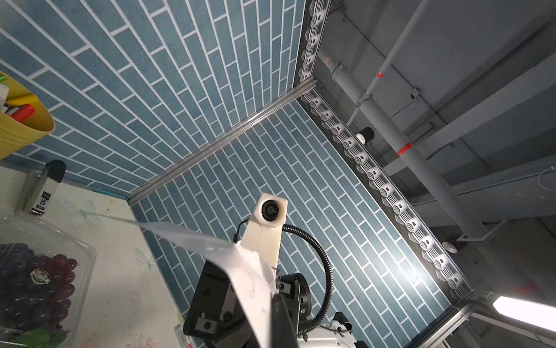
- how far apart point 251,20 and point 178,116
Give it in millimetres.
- 348 millimetres
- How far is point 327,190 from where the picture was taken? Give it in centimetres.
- 83.7 centimetres
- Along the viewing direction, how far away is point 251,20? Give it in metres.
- 0.536 metres
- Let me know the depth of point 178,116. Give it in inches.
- 25.4 inches
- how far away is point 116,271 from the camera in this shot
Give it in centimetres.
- 52.9 centimetres
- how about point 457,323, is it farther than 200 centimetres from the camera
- No
